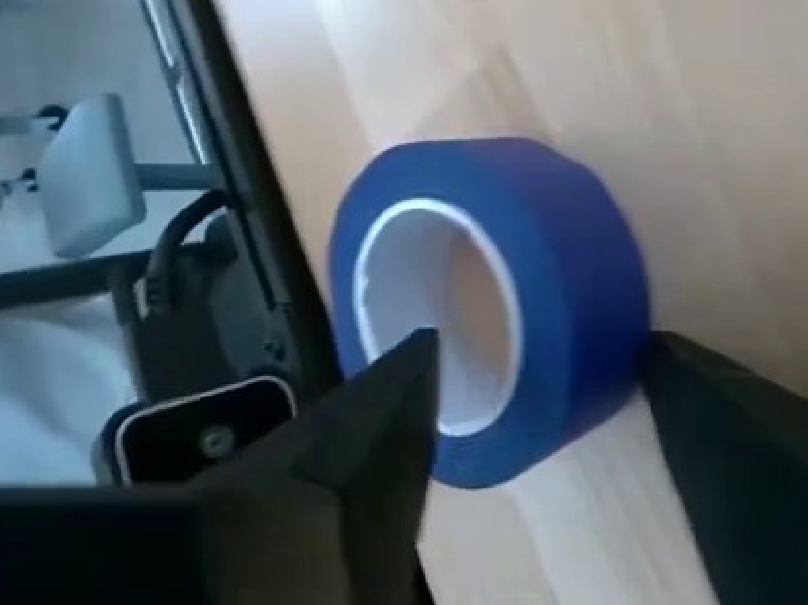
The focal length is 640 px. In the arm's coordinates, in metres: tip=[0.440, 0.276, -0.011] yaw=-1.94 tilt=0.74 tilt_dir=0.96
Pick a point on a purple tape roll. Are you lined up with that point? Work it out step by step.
Purple tape roll: at (535, 273)
Where the gripper would land if it went straight down: (555, 357)
Offset right in the image ~ 0.002 m
Offset up in the image ~ 0.017 m
Image right, in the arm's axes = (cos(yaw), sin(yaw)) = (cos(-1.94), sin(-1.94)) = (-0.361, -0.933)
Image up, in the arm's axes = (-sin(yaw), cos(yaw)) = (0.933, -0.361)
Move = offset right * image right + offset up * image up = 0.002 * (-0.361, -0.933) + 0.017 * (0.933, -0.361) = (0.015, -0.008) m
New position = tip + move = (0.440, 0.276) + (0.015, -0.008) = (0.455, 0.268) m
Distance to move = sqrt(0.015**2 + (-0.008)**2) = 0.017 m
Lined up (within 0.02 m)? 0.017 < 0.02, so yes
